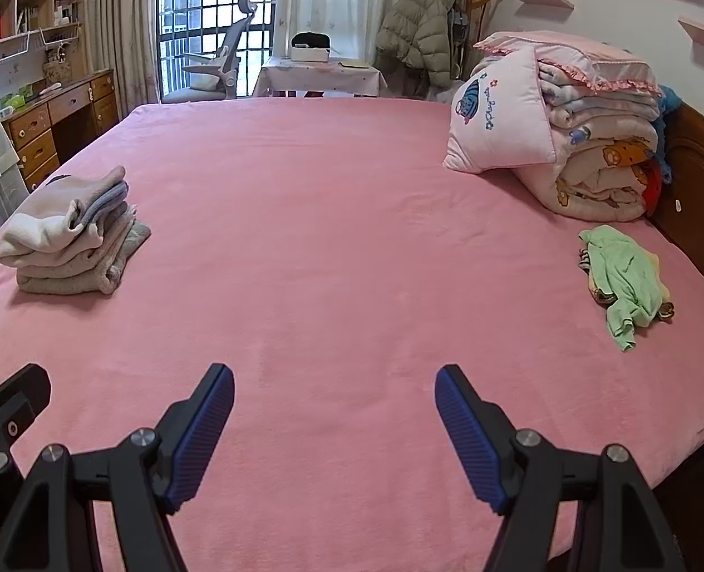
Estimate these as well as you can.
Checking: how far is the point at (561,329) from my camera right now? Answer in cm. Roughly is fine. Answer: 51 cm
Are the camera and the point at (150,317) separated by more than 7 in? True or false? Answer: true
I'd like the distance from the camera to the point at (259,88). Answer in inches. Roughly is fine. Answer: 62 in
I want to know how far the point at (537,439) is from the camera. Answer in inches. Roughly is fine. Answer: 3 in
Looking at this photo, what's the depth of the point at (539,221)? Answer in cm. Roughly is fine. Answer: 80 cm
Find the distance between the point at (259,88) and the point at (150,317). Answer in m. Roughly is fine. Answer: 1.60 m
